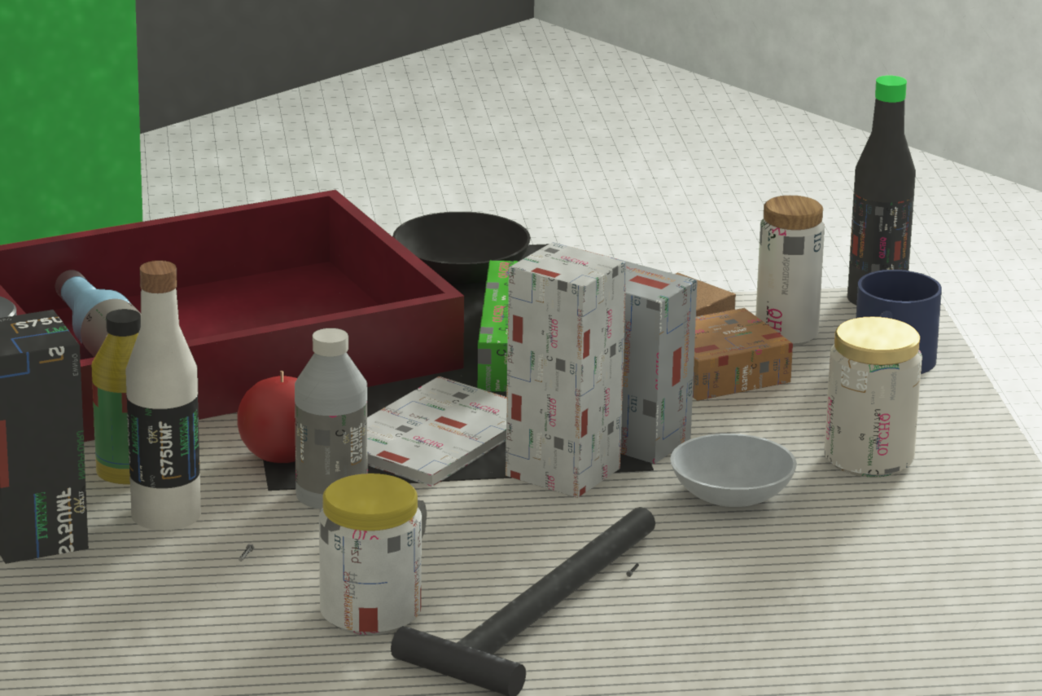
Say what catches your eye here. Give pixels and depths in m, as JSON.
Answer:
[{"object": "box", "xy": [737, 354], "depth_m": 3.019}, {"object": "book", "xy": [435, 430], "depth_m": 2.923}]

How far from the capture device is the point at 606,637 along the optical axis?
2.61 metres

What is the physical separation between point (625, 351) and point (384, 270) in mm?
388

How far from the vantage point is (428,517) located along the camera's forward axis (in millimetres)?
2795

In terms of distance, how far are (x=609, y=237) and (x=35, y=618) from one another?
3.08m

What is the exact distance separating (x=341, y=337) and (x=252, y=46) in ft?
11.45

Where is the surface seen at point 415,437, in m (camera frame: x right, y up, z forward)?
(-0.095, -0.080, 2.910)

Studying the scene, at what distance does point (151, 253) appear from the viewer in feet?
10.51

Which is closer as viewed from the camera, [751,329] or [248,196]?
[751,329]

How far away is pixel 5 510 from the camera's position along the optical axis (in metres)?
2.69

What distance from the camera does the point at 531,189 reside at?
19.131 feet

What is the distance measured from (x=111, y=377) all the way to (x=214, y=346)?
0.16 meters

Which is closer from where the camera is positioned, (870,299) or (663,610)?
(663,610)

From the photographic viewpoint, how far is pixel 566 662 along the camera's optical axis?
8.436 feet

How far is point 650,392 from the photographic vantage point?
9.408 ft

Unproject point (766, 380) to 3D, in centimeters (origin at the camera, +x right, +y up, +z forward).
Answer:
(23.1, -3.0, 304.6)

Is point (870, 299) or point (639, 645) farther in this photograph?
point (870, 299)

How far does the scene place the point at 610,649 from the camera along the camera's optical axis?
259.1 cm
